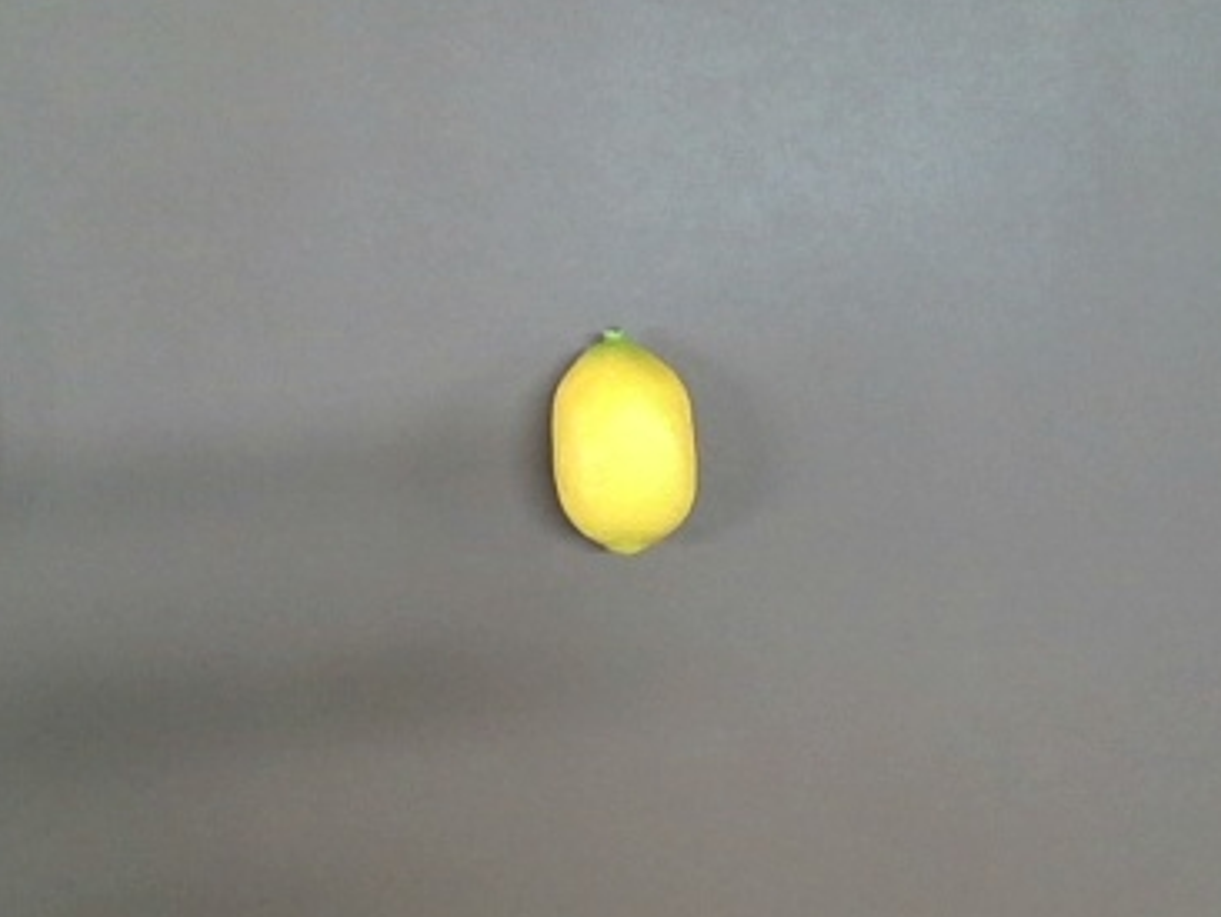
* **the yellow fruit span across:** 59 mm
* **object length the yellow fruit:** 88 mm
